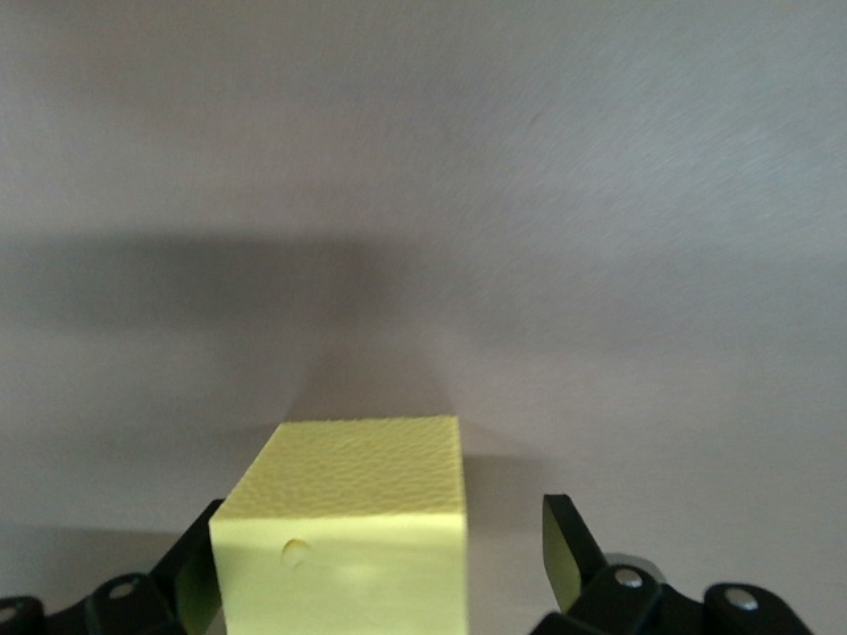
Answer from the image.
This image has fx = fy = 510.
- How much space is there between your fingertips and the yellow block at pixel (339, 535) in centimeters?
- 5.1 cm
